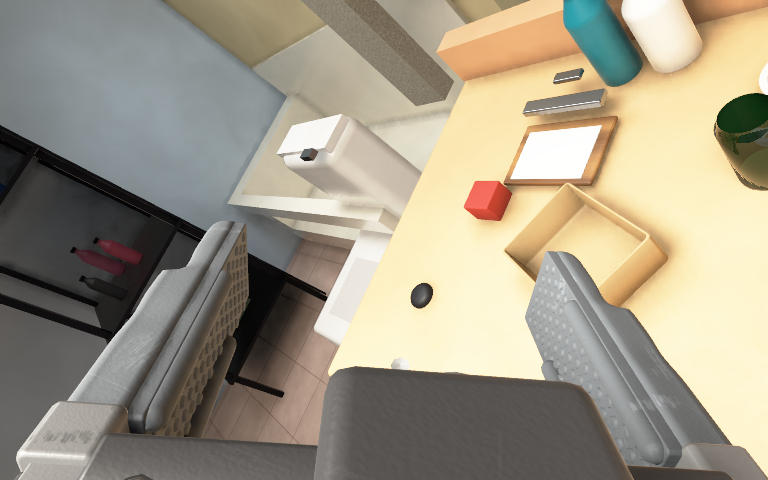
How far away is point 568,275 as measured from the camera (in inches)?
5.56

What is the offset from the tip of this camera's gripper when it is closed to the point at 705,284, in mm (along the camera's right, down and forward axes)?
(321, 34, 323)

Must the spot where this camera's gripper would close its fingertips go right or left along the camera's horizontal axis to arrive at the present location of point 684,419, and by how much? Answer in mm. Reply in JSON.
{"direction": "right", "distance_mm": 57}

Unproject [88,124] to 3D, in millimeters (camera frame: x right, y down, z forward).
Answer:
(-1568, -613, 2530)

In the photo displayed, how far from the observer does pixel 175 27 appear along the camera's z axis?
272.4cm

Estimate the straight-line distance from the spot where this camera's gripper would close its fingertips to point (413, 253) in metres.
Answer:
0.690

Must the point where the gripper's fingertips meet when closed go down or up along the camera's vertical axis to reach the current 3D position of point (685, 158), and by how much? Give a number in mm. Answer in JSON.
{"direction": "up", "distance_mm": 107}

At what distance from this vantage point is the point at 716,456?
0.284 ft

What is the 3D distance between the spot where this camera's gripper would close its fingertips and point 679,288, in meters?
0.458

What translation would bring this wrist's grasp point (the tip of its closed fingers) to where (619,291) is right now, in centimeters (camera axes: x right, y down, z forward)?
(25.2, 4.5, 35.9)

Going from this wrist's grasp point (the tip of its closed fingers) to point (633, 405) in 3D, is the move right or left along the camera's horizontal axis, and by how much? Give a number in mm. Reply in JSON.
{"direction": "right", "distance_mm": 48}

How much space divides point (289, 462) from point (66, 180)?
2958 millimetres

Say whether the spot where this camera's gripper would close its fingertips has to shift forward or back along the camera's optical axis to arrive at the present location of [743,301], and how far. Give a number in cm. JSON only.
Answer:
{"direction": "forward", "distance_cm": 29.3}

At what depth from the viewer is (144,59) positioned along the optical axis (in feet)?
8.695

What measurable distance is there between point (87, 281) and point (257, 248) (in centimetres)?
111.8

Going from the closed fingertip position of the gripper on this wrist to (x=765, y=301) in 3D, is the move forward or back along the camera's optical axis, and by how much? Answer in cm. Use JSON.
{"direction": "forward", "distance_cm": 28.0}

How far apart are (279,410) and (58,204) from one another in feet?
5.187

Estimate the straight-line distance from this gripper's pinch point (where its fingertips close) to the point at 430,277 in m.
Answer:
0.632

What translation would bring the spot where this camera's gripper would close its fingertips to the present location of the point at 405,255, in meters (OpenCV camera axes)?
(0.036, 0.017, 0.702)

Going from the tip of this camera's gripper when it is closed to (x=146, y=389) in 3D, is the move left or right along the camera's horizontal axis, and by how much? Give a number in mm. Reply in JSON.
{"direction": "left", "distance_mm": 47}
